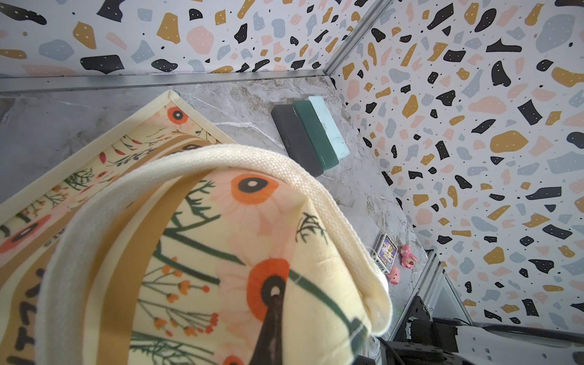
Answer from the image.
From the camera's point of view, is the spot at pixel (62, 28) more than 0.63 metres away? nope
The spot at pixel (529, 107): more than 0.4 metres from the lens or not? yep
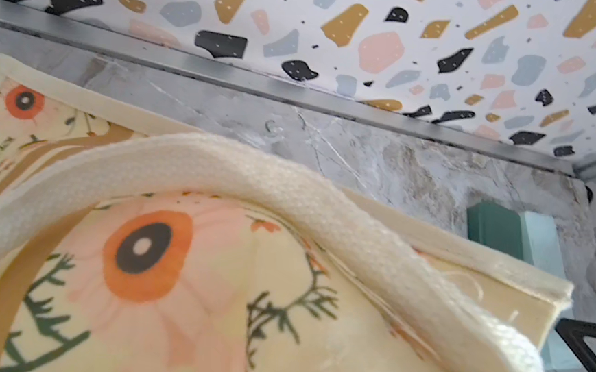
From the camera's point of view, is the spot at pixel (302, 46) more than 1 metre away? nope
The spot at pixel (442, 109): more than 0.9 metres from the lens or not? nope
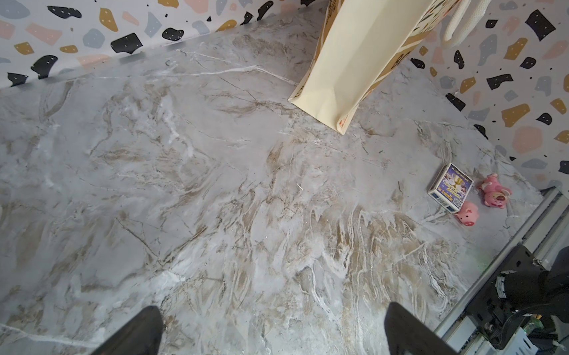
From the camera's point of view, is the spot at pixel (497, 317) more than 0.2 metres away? yep
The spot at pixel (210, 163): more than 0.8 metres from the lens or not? nope
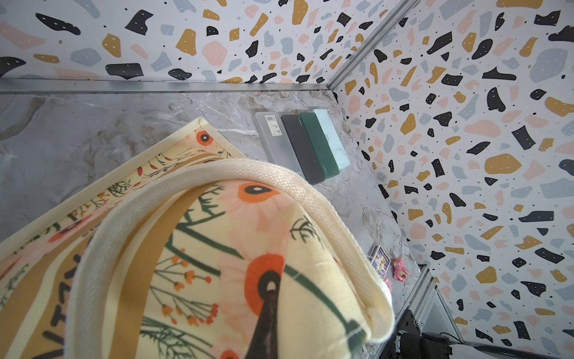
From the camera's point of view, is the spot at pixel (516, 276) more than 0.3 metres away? yep
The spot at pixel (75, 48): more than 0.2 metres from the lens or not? yep
